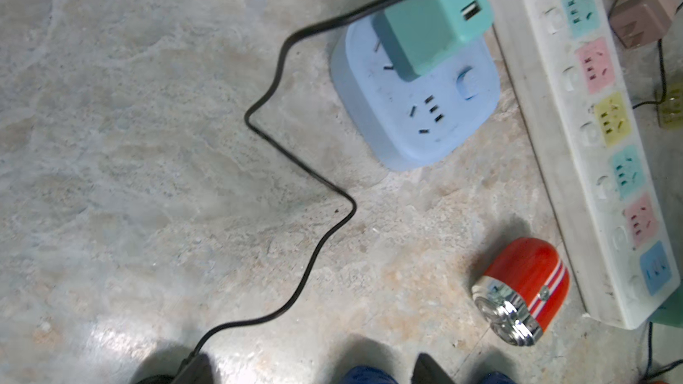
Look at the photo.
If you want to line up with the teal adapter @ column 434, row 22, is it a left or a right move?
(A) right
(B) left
A
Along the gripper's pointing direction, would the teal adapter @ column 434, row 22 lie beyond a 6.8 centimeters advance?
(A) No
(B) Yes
B
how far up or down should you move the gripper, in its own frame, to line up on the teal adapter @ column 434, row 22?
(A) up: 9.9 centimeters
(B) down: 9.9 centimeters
A
